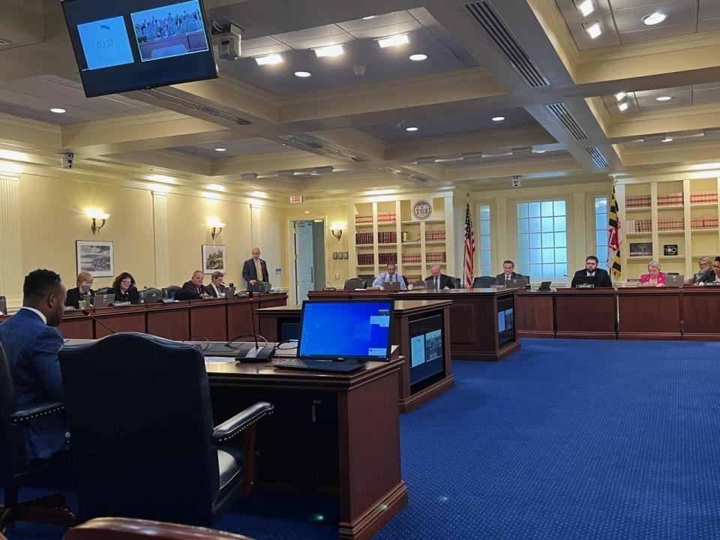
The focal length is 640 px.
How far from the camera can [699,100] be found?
8.48 metres

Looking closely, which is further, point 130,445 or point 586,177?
point 586,177

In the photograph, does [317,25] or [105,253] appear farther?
[105,253]

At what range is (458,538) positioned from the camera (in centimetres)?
294

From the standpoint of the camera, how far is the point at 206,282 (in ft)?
41.9

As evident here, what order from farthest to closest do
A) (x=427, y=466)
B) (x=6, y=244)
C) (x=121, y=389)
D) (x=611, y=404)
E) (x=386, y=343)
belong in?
(x=6, y=244)
(x=611, y=404)
(x=427, y=466)
(x=386, y=343)
(x=121, y=389)

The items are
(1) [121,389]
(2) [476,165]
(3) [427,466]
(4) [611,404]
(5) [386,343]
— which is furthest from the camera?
(2) [476,165]

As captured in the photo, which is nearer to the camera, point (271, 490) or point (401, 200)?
point (271, 490)

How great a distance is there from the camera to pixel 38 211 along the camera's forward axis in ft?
31.2

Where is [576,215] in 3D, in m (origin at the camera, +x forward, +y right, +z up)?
(13.66, 4.65, 1.17)

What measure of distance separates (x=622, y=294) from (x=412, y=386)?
5725 mm

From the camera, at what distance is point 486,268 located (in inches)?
580

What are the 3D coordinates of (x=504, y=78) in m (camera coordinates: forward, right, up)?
(6.08, 1.38, 1.83)

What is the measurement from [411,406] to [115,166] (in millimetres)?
7299

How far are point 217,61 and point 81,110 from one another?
2.88m

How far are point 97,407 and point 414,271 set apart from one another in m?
12.4

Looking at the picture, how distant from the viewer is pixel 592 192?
13586 mm

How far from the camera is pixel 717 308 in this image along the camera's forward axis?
9453 mm

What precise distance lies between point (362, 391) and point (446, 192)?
1127 cm

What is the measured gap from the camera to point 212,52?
3.51 meters

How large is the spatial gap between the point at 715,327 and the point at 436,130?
5.12 m

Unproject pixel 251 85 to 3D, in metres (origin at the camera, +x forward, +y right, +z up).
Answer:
(7.10, -1.21, 2.06)

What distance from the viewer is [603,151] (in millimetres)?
10312
